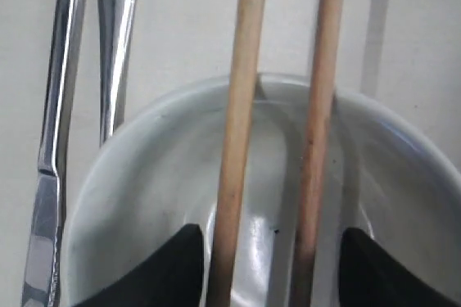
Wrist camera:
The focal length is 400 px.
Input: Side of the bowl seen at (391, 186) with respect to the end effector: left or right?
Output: Right.
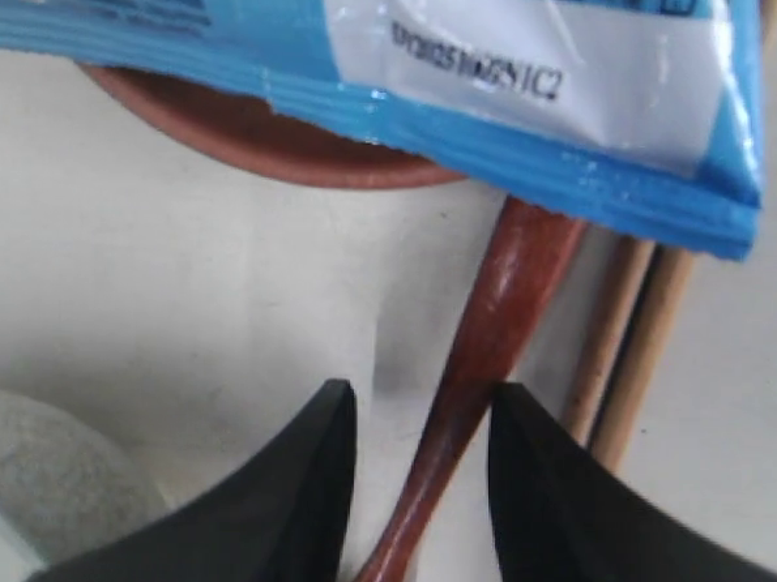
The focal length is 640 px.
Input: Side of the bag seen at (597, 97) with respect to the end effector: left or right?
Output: Right.
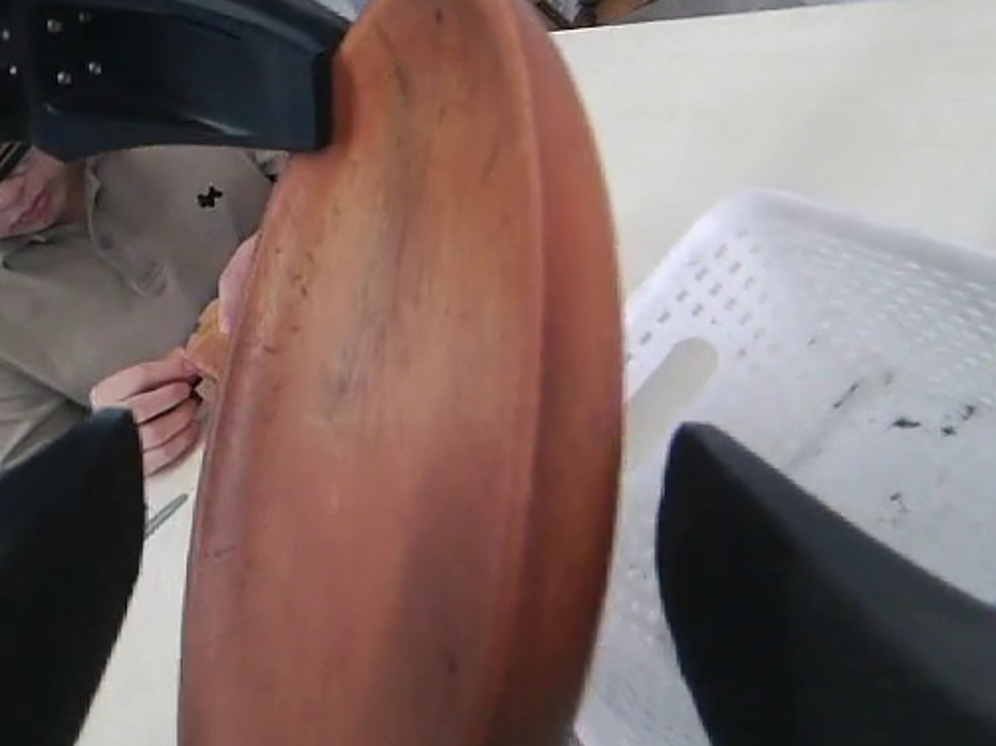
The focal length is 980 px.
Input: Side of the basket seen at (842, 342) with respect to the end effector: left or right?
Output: Right.
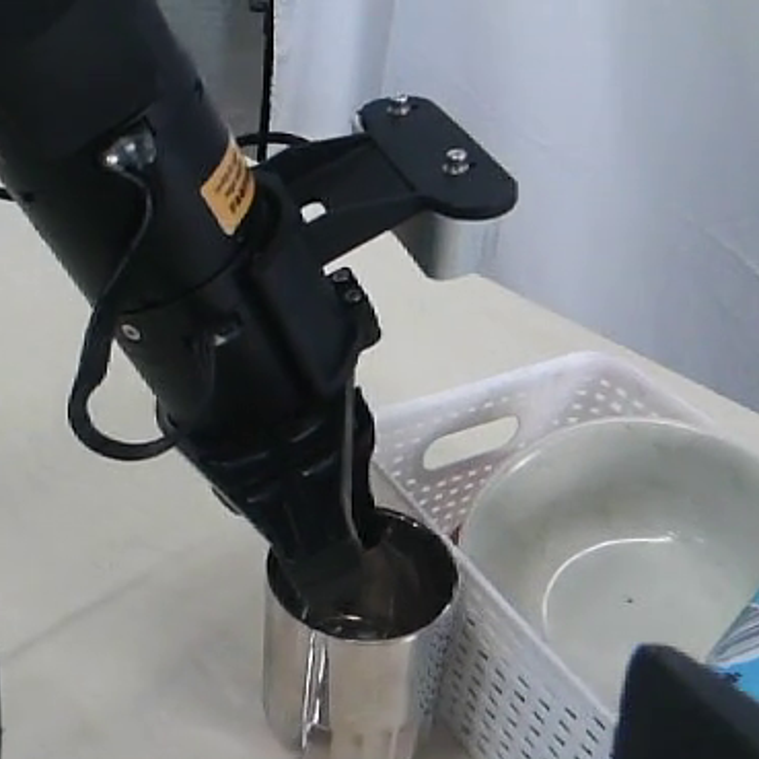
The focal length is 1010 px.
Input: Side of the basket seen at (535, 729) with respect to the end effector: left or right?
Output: Right.
